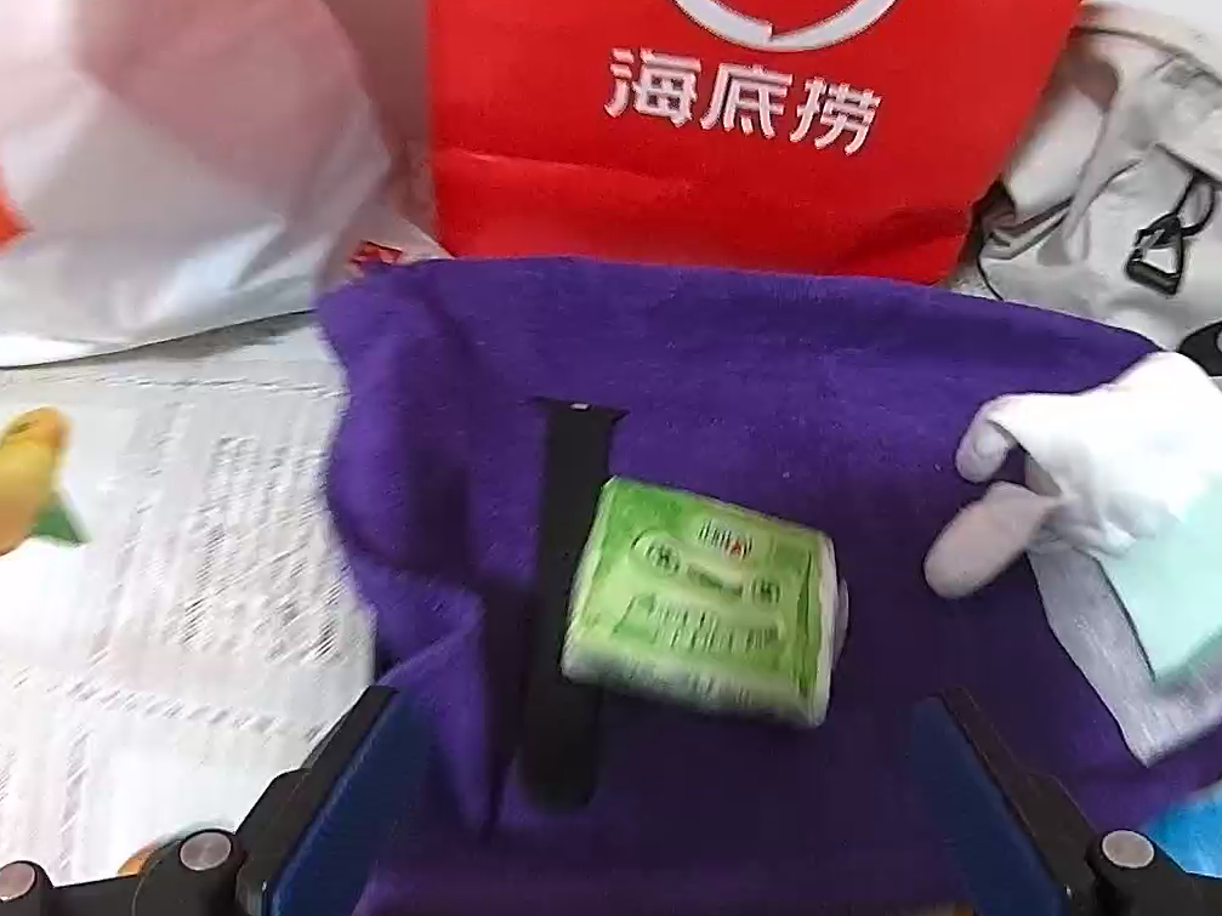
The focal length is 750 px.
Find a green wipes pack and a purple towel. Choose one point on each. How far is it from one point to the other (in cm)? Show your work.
Green wipes pack: at (697, 601), depth ≈ 19.6 cm
Purple towel: at (805, 398), depth ≈ 27.9 cm
Difference in the image plane ≈ 7.9 cm
Depth difference = 27.9 - 19.6 = 8.3 cm
Distance = √(difference in the image plane² + depth difference²) = √(7.9² + 8.3²) = 11.5 cm
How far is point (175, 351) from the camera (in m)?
0.240
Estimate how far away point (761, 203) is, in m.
0.272
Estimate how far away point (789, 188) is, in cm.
26.7
